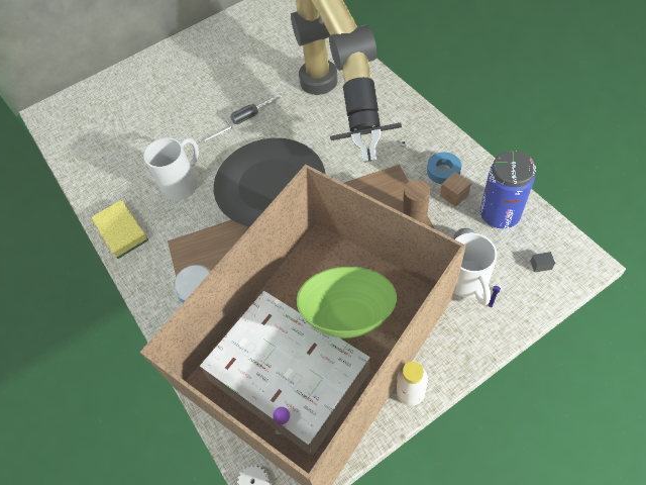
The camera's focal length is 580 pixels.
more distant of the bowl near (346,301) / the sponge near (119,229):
The sponge
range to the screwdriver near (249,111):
1260 mm
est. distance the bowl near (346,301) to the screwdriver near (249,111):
539 mm
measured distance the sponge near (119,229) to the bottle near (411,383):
632 mm
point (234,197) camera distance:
1155 mm
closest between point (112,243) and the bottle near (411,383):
The bottle near (411,383)
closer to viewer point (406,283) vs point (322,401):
Point (322,401)
